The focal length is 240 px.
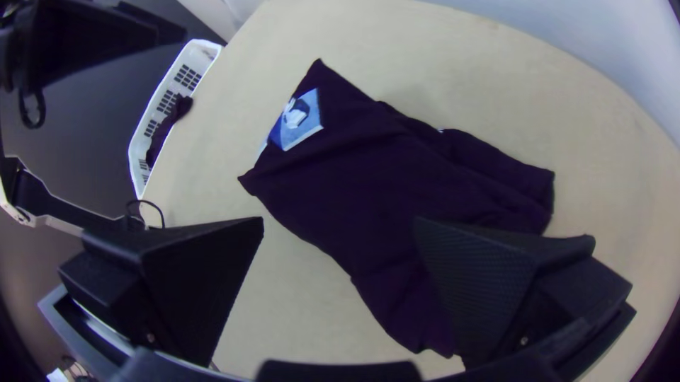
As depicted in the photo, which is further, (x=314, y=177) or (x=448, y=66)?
(x=448, y=66)

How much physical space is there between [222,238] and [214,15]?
1358mm

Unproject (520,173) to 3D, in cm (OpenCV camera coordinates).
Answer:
(17.7, 1.1, 19.0)

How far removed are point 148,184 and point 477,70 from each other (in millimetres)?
824

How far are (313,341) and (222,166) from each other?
32.8 centimetres

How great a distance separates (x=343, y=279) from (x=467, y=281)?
0.741ft

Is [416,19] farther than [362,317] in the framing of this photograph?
Yes

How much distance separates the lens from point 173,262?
0.160 feet

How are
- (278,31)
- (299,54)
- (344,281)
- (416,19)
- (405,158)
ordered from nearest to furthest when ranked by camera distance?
1. (405,158)
2. (344,281)
3. (416,19)
4. (299,54)
5. (278,31)

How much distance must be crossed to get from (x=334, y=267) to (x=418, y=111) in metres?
0.217

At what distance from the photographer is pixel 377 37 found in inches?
13.82

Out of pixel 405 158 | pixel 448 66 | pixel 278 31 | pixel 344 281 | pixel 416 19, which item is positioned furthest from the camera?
pixel 278 31

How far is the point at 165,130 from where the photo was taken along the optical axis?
1.991 feet

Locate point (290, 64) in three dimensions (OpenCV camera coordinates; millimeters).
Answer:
(-92, -179, 415)

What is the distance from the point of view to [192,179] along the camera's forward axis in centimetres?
44.4

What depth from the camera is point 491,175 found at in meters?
0.195

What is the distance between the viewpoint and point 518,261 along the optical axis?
4.3cm

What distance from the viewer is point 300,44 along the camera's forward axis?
0.422 metres

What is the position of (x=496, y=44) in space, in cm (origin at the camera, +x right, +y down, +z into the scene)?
(22.2, -16.9, 26.5)

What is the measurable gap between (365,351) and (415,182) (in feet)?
0.688

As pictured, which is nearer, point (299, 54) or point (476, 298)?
point (476, 298)

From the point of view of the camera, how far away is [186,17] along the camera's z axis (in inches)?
41.90

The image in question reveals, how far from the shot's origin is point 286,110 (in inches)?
9.80
